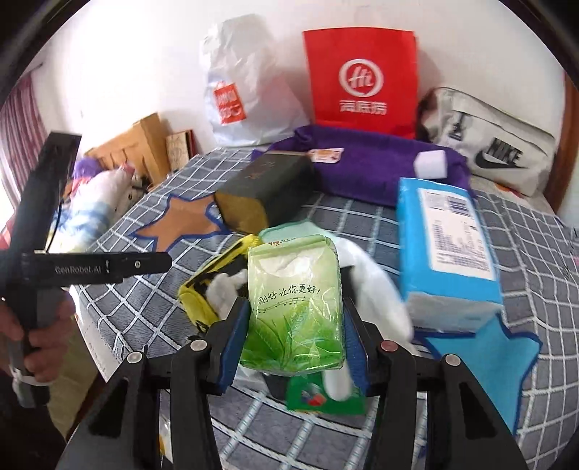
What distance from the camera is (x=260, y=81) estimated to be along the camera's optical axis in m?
0.35

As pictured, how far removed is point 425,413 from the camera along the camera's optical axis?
11.0cm

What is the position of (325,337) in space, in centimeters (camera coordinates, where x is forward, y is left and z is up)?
(10.3, -1.6, -4.5)

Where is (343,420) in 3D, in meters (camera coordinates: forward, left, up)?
(0.123, -0.036, -0.127)

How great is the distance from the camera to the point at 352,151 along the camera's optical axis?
403 mm

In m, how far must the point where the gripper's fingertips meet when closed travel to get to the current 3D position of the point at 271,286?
0.02

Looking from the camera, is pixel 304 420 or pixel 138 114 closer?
pixel 304 420

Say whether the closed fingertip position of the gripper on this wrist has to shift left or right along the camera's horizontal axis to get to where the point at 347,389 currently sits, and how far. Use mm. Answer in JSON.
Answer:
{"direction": "right", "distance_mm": 36}

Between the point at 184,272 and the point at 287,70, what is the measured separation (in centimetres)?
56.1

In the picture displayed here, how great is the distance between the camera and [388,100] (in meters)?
0.34

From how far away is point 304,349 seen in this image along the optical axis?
102 mm

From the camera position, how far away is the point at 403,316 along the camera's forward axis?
0.14 meters

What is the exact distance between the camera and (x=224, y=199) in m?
0.25

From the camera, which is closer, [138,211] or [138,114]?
[138,211]

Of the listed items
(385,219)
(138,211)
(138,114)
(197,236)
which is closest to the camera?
(385,219)

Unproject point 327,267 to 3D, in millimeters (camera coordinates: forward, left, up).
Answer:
(113, -17, -11)

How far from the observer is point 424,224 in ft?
0.56

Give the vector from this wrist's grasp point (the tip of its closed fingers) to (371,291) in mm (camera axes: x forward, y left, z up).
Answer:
(34, -59, 1)

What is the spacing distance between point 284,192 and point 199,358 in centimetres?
21.2

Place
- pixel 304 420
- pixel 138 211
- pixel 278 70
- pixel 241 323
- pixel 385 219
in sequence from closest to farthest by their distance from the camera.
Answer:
pixel 241 323, pixel 304 420, pixel 385 219, pixel 138 211, pixel 278 70

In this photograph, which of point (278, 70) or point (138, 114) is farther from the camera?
point (138, 114)

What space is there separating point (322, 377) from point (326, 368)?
51 mm

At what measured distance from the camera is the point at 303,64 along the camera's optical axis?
1.432 ft

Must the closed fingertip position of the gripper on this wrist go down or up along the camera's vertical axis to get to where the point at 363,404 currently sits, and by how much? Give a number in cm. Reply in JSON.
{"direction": "down", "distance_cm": 7.5}

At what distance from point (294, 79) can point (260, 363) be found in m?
0.63

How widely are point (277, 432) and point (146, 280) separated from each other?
0.760 ft

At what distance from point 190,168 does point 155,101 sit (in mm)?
626
